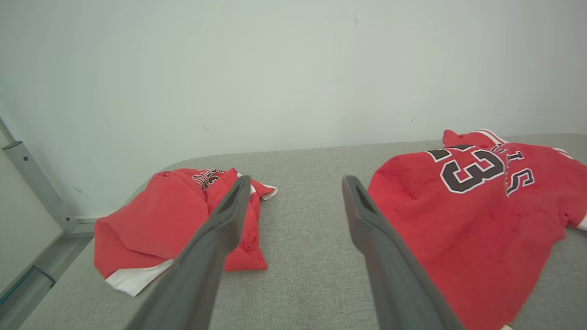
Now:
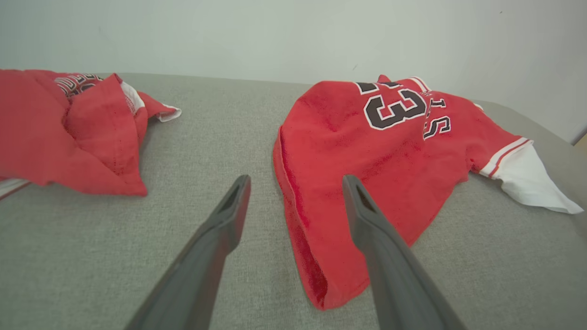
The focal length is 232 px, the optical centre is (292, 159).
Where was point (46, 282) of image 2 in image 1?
out of view
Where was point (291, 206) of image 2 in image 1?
hidden
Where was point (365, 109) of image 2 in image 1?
[441, 175]
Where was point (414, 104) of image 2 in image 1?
[491, 164]
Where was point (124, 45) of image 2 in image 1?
[216, 130]
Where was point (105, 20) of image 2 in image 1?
[202, 113]
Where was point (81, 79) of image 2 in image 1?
[209, 174]
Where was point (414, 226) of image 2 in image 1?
[516, 292]
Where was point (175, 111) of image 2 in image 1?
[274, 190]
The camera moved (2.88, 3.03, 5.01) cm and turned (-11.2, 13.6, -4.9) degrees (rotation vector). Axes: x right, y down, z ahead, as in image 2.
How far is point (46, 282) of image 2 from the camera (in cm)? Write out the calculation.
In image 1: out of view, so can't triangulate
Depth ≈ 13.5 cm
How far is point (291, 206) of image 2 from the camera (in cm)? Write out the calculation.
In image 1: hidden, so can't triangulate
Depth ≈ 18.7 cm
